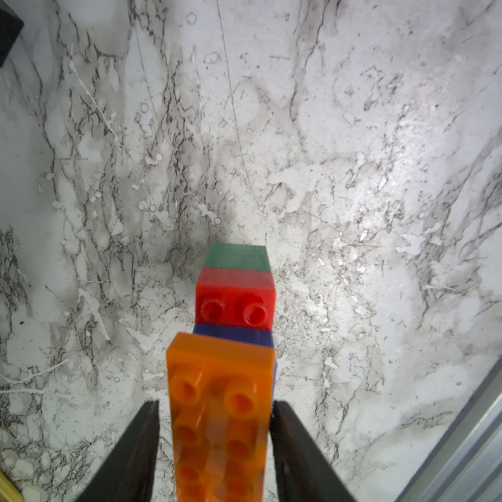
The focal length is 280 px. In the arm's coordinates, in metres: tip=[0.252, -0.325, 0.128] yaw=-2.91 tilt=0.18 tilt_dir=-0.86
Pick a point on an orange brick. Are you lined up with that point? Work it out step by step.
Orange brick: at (219, 372)
Where the gripper would land: (210, 414)
Gap right in the image ≈ 0.004 m
Gap up in the image ≈ 0.024 m
Image right, in the arm's axes = (cos(yaw), sin(yaw)) = (cos(-2.91), sin(-2.91)) = (-0.973, -0.230)
Image up, in the arm's axes = (-sin(yaw), cos(yaw)) = (0.230, -0.973)
Move = gap right × image right + gap up × image up = 0.004 × (-0.973, -0.230) + 0.024 × (0.230, -0.973) = (0.002, -0.024) m
Goal = tip + move = (0.252, -0.325) + (0.002, -0.024) = (0.254, -0.349) m
Distance to move = √(0.002² + (-0.024)²) = 0.024 m
Lined up (within 0.02 m)? 0.024 ≥ 0.02, so no
